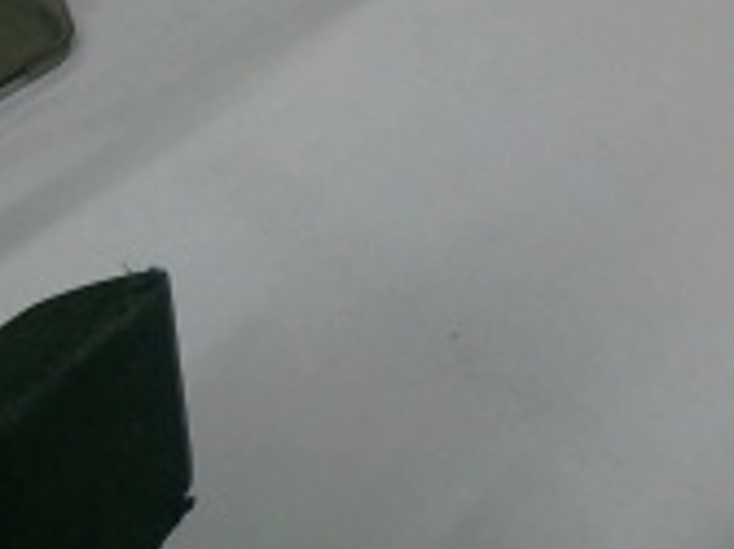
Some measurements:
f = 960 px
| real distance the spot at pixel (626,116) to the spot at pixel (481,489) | 8.2 centimetres |
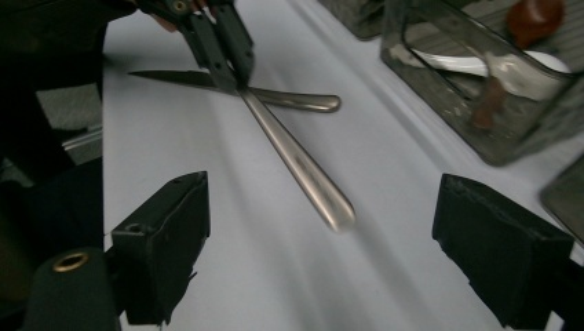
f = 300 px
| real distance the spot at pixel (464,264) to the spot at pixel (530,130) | 13.6 centimetres |
